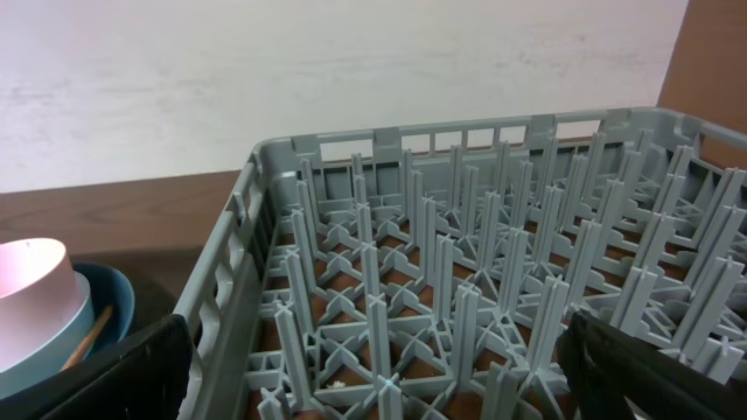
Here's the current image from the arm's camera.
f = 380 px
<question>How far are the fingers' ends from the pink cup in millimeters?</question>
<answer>270</answer>
